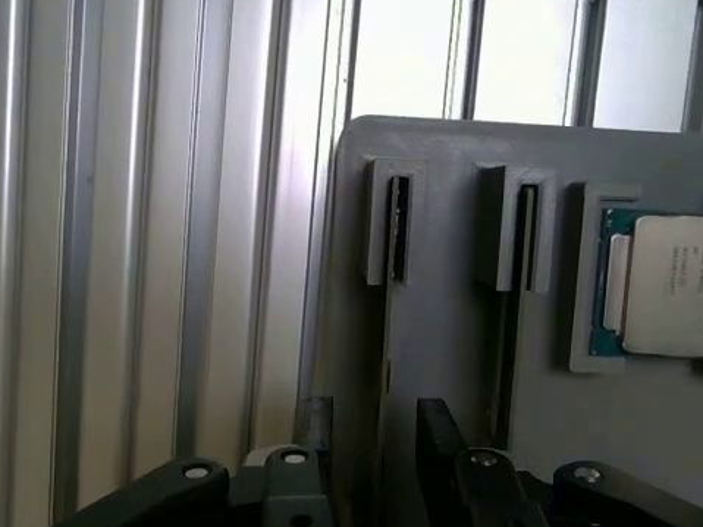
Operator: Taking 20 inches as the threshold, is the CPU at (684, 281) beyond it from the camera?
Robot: no
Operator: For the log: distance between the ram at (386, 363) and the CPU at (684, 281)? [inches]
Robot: About 4 inches, straight-line.
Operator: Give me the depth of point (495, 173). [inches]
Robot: Roughly 7 inches.
